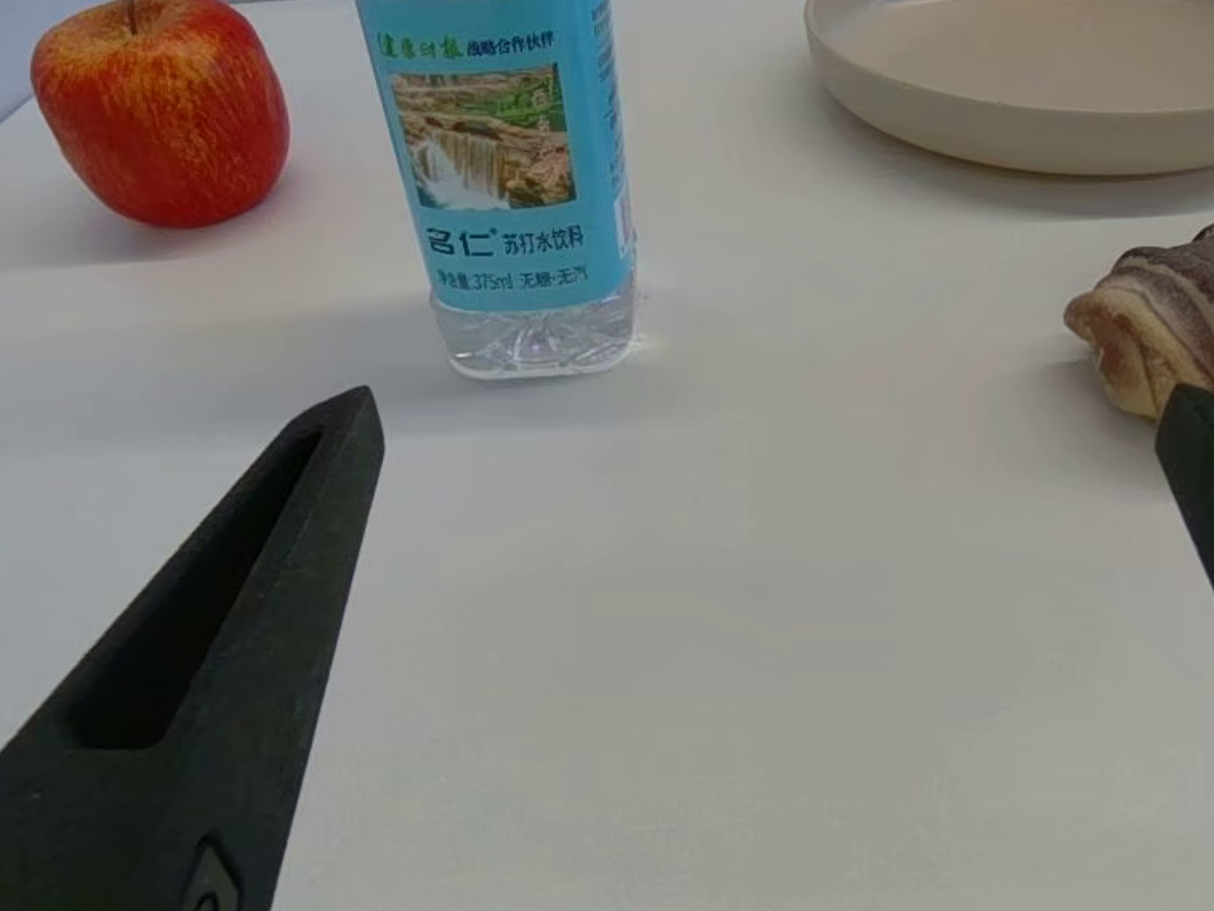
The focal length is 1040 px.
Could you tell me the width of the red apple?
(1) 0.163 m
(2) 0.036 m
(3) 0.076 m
(3) 0.076 m
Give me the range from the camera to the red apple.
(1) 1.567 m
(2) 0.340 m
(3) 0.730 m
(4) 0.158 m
(2) 0.340 m
